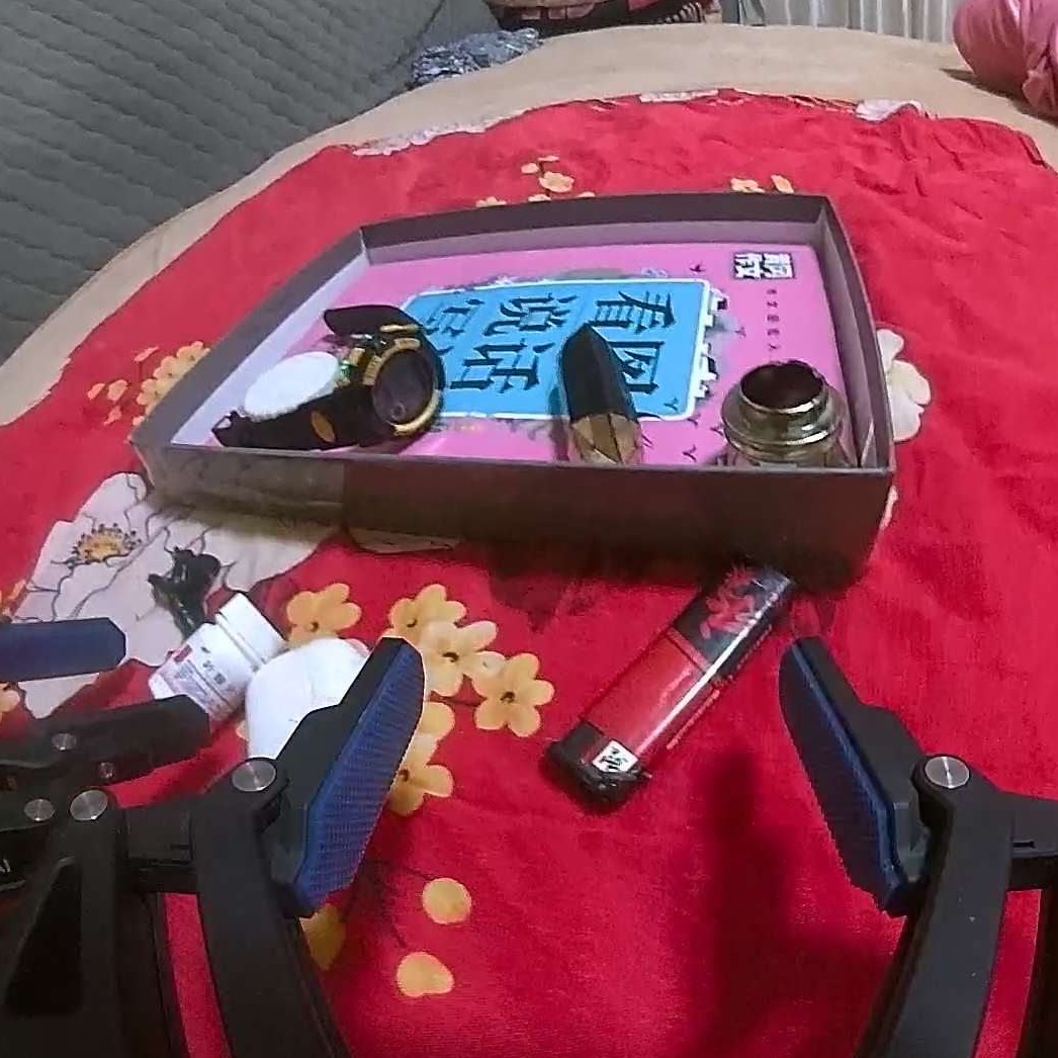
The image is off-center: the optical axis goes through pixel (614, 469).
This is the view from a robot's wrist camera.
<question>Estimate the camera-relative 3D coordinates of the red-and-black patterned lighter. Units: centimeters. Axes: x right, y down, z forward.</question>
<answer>[0.9, 5.6, 14.5]</answer>
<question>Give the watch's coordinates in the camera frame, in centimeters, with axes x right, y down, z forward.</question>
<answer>[-8.3, -3.3, 21.0]</answer>
